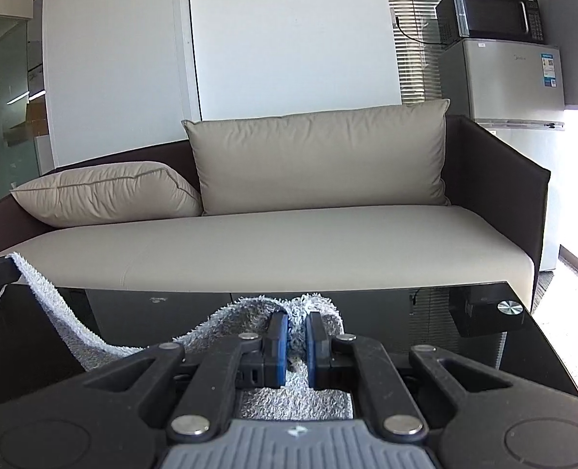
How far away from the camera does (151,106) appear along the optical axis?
162.8 cm

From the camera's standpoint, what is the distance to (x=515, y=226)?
795 mm

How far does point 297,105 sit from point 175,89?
603 mm

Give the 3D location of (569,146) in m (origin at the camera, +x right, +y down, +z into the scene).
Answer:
(1.230, -0.392, 1.194)

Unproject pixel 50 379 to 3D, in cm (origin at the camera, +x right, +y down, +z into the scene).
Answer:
(-34.3, 20.5, 40.3)

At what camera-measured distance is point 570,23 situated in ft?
3.028

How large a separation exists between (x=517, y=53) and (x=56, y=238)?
209.8 centimetres

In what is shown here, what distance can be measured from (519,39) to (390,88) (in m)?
0.678

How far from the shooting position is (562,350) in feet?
3.010

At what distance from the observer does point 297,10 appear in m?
1.383

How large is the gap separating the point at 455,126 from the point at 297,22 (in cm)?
81.7

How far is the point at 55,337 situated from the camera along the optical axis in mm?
517

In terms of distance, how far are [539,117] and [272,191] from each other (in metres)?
1.167

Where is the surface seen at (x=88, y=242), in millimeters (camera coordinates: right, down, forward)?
(-744, 28, 1193)

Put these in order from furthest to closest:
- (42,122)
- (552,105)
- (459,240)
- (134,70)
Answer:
(42,122) → (134,70) → (552,105) → (459,240)

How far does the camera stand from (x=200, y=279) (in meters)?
0.796

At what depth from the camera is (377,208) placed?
1170 millimetres

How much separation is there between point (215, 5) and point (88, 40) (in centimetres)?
77.7

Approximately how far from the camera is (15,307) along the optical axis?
0.647m

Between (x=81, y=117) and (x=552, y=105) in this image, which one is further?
(x=81, y=117)

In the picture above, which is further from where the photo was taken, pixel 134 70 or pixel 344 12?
pixel 134 70

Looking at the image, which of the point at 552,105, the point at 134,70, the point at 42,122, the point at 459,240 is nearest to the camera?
the point at 459,240

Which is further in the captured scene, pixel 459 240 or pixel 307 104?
pixel 307 104
